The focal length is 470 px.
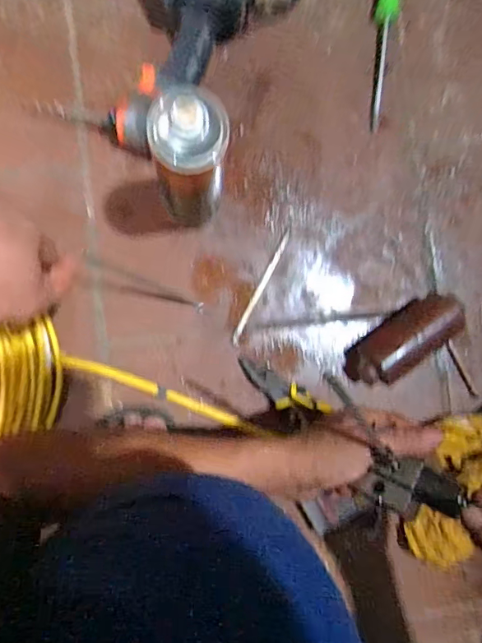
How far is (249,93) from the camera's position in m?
0.559

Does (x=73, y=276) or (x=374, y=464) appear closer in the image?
(x=374, y=464)

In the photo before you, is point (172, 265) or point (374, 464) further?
point (172, 265)

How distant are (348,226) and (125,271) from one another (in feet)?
0.897

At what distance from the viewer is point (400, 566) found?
2.139 feet

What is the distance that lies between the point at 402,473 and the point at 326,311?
23.2 cm

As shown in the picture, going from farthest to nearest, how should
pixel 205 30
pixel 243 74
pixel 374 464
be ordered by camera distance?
pixel 243 74, pixel 205 30, pixel 374 464

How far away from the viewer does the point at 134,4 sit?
55.4 cm

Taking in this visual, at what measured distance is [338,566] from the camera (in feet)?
1.761

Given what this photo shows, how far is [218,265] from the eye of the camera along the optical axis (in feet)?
1.799

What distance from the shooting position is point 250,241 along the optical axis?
550 millimetres

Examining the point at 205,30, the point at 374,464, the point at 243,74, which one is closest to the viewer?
the point at 374,464

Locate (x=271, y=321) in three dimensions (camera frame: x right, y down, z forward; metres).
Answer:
(0.037, 0.000, 0.557)

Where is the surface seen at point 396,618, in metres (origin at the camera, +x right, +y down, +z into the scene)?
(0.178, 0.339, 0.533)

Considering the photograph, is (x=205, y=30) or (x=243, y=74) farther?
(x=243, y=74)

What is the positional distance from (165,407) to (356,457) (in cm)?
24.3

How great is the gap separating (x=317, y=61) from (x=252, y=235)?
0.229m

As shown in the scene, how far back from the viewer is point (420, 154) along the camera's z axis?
57.7 centimetres

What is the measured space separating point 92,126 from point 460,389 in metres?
0.535

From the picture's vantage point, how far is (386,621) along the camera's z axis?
1.744 feet

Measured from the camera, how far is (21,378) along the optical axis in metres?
0.500

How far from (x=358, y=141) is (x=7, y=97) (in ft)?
1.358

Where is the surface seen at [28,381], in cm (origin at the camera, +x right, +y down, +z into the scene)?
(-22.9, 6.4, 50.3)
